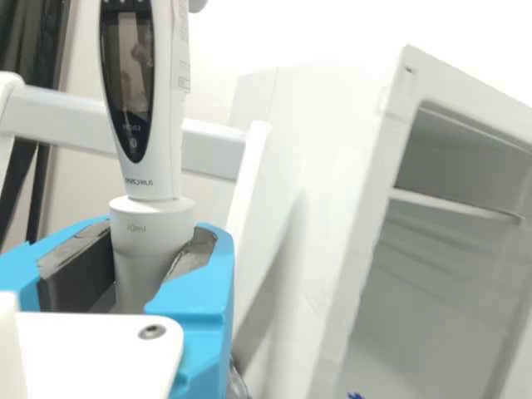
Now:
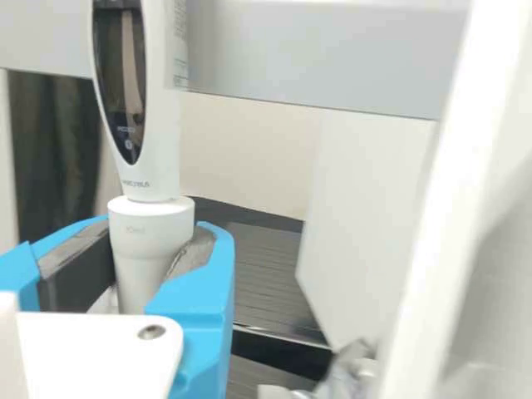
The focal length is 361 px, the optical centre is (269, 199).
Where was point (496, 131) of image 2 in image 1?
[252, 187]
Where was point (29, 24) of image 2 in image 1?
[50, 119]
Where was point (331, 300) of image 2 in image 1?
hidden
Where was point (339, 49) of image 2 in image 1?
[199, 151]
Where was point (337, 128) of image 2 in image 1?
[218, 207]
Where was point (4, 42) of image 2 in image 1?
[30, 124]
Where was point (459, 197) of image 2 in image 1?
[239, 210]
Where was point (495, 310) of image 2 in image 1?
[277, 290]
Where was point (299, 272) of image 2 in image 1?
hidden
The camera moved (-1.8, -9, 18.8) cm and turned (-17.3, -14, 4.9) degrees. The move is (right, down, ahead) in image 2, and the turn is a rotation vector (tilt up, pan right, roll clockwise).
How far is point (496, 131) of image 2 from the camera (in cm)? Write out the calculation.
Same point in image 1: (252, 187)
Lens distortion: small
With the camera's turn undone = (252, 187) rotated by (17.3, 14, -4.9) degrees = (337, 69)
Disparity in x = 337 − 496 = -159 px
Pixels from centre = 337 − 269 = 68 px
Depth = (focal length × move right − pixels from centre × move ahead) ÷ disparity = (361 × (-1.8) − 68 × 18.8) ÷ (-159) = (-649.8 − 1278.4) ÷ (-159) = -1928.2 ÷ (-159) = 12.1 cm
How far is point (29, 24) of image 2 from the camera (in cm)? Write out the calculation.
Same point in image 1: (50, 119)
Lens distortion: small
With the camera's turn undone = (50, 119) rotated by (17.3, 14, -4.9) degrees = (131, 26)
Disparity in x = 131 − 29 = 102 px
Pixels from centre = 131 − 269 = -138 px
Depth = (focal length × move right − pixels from centre × move ahead) ÷ disparity = (361 × (-1.8) − (-138) × 18.8) ÷ 102 = (-649.8 − (-2594.4)) ÷ 102 = 1944.6 ÷ 102 = 19.1 cm
